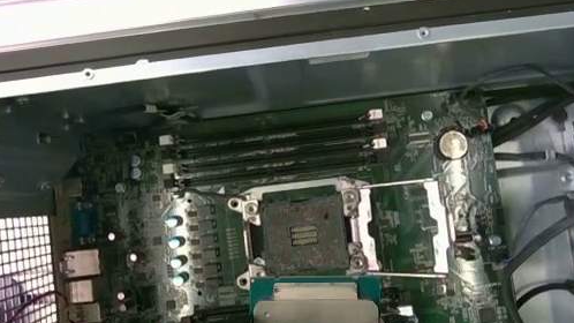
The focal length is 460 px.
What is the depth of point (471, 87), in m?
0.316
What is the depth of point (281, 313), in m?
0.156
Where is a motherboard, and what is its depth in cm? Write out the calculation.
Position in the image: (189, 208)
Endpoints: (61, 261), (503, 236)
Size in pixels = √((503 − 61)² + (261 − 236)²) = 443 px
True size ≈ 30.4 cm
Distance = focal length × true size / size in pixels = 460 × 30.4 / 443 = 31.6 cm
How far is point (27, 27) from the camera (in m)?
0.366
